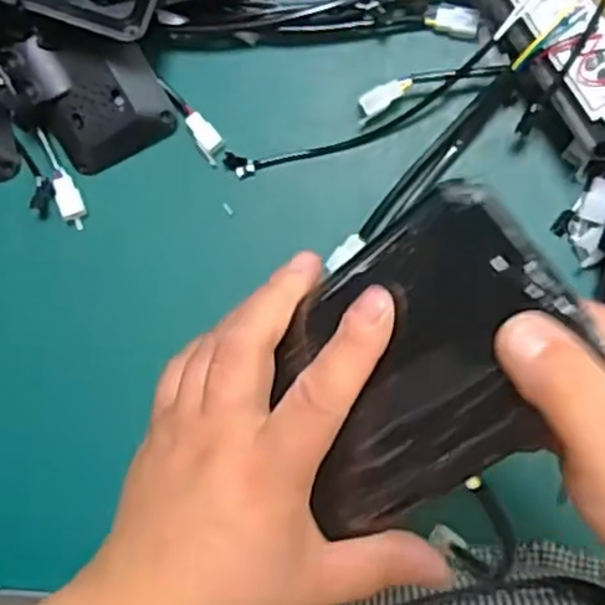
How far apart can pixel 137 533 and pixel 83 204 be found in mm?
324

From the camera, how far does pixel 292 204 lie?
22.33 inches

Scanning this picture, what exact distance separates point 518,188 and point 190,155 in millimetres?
233

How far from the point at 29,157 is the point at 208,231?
5.69 inches

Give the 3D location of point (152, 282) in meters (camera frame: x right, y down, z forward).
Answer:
(-0.109, -0.015, 0.579)

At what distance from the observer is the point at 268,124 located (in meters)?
0.566

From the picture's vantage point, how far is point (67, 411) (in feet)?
2.015

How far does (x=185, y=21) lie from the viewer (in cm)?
56.5

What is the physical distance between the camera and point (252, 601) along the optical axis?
0.302 m

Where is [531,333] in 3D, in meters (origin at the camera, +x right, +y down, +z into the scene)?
(0.074, 0.010, 0.259)

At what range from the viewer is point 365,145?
22.00 inches

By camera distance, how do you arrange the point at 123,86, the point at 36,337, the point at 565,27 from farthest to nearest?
the point at 36,337 → the point at 123,86 → the point at 565,27

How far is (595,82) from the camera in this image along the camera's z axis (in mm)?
481

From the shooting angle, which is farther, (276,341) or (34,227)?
(34,227)

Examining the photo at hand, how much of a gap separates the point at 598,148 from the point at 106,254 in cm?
34.7

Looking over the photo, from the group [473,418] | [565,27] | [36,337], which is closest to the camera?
[473,418]

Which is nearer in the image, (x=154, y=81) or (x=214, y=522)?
(x=214, y=522)

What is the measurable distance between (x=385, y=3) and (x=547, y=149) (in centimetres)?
15.2

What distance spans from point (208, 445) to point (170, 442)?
21mm

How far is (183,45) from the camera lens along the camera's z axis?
56.8 centimetres

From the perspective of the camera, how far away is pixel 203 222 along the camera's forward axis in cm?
57.1

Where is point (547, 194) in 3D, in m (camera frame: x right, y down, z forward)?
(0.169, -0.075, 0.544)

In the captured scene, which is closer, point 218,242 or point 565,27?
point 565,27
